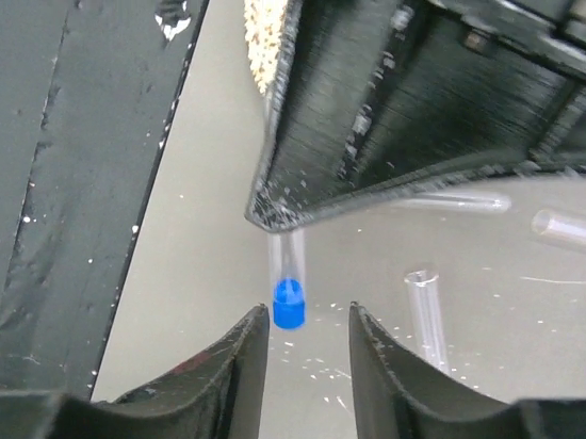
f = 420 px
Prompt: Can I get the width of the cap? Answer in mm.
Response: 12

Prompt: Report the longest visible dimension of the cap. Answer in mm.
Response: 20

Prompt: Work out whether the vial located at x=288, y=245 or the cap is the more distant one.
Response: vial

